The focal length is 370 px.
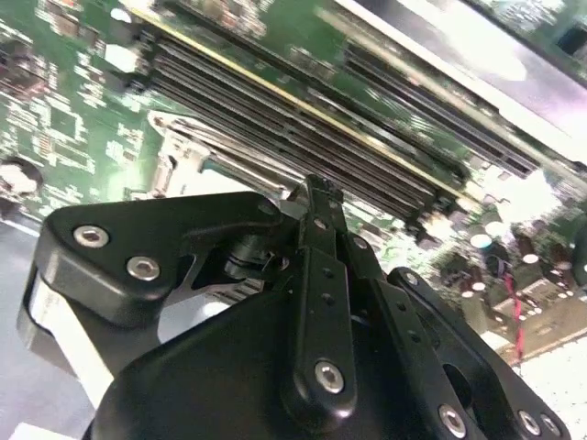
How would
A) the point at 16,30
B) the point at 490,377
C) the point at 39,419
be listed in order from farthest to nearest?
the point at 39,419, the point at 16,30, the point at 490,377

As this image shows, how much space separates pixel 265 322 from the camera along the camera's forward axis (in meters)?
0.077

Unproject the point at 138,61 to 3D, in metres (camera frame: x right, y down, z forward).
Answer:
(-0.058, -0.059, 0.137)

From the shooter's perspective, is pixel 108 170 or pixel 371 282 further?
pixel 108 170

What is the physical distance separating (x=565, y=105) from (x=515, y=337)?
15.8cm

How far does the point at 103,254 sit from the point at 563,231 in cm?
19.3

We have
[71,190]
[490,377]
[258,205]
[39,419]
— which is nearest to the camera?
[490,377]

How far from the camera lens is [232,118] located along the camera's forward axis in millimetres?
160

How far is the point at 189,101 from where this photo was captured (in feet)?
0.518

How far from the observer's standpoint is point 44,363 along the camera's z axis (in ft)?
0.624

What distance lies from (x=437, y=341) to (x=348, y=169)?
0.088 meters

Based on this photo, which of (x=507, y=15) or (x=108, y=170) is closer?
(x=507, y=15)

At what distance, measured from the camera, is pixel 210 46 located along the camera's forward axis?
11.5 centimetres

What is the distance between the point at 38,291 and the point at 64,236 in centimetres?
1.3

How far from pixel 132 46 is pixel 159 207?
0.082 m

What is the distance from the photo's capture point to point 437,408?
6.6cm

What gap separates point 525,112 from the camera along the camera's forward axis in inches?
2.82

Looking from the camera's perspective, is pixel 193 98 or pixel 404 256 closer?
pixel 193 98

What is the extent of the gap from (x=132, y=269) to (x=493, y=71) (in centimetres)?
7.8

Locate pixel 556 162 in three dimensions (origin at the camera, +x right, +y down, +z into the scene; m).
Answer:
(0.056, -0.012, 0.076)

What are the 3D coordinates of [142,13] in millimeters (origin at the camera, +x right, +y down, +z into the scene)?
(-49, -67, 118)

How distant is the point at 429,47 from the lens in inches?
2.66

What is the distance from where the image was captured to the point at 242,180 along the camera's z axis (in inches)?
6.93
